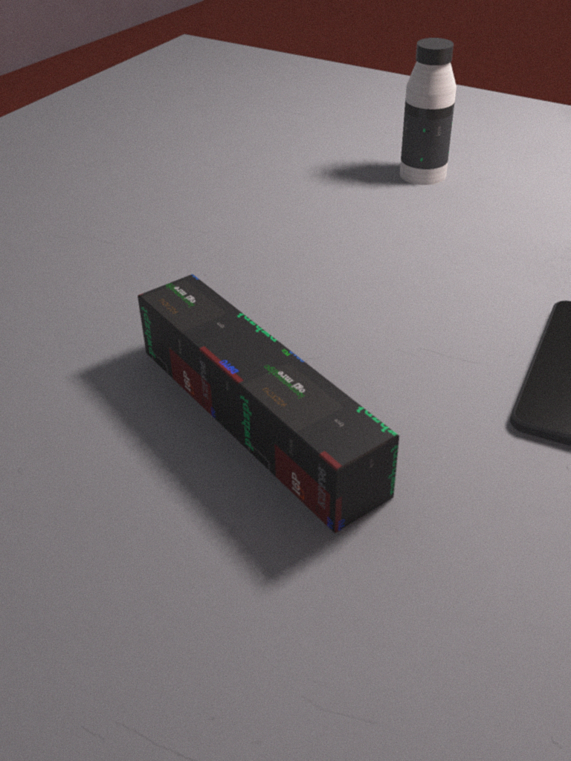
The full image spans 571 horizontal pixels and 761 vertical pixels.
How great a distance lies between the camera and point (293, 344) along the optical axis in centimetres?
56.9

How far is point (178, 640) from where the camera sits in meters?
0.39

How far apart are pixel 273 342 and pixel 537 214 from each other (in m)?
0.33

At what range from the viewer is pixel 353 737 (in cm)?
35.3

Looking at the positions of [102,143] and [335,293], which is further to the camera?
[102,143]

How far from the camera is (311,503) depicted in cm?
44.7

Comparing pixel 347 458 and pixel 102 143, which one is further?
pixel 102 143

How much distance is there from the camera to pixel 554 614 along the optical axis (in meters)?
0.40

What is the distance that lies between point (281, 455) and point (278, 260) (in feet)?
0.79

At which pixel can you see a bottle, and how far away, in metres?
(428, 114), 0.711 metres

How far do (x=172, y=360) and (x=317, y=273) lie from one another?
16.1 centimetres

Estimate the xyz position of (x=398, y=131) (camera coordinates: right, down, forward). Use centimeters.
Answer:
(11.4, -25.1, 84.4)

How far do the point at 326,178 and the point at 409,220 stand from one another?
0.342 ft

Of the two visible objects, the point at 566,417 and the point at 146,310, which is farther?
the point at 146,310

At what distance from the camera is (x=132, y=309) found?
0.60 m

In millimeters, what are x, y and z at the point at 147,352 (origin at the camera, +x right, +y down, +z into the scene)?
(-92, -19, 560)

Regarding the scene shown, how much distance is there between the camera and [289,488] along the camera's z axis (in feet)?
1.52

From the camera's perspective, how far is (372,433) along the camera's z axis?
0.43 meters
